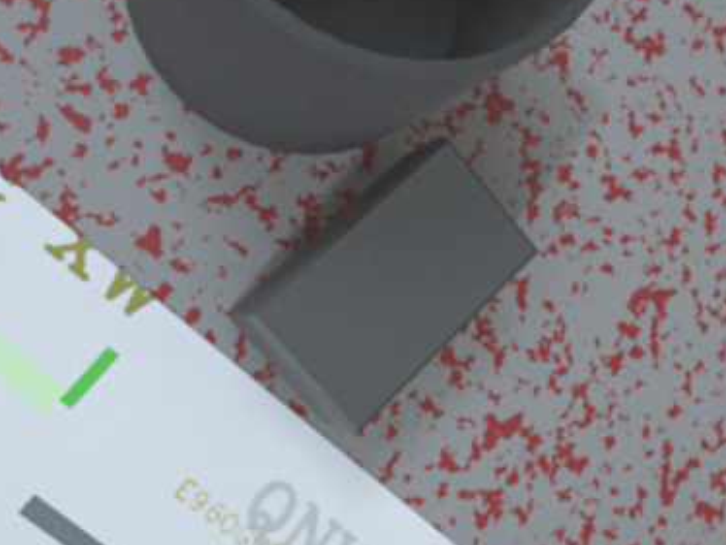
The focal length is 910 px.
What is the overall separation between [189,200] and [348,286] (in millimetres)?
48

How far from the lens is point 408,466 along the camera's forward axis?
232 millimetres

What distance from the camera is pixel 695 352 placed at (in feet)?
0.845

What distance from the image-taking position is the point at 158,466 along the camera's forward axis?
0.707 feet

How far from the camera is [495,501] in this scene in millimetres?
239

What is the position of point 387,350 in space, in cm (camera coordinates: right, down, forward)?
(0.6, 1.7, 19.9)

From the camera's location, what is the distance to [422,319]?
0.660 ft

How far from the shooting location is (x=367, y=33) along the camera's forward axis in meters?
0.229

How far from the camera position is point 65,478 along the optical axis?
21.0cm

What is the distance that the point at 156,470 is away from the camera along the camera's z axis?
0.706ft

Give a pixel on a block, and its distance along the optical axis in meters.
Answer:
(385, 286), 0.199 meters

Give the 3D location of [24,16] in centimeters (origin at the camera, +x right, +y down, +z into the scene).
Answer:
(-7.5, -5.8, 21.1)
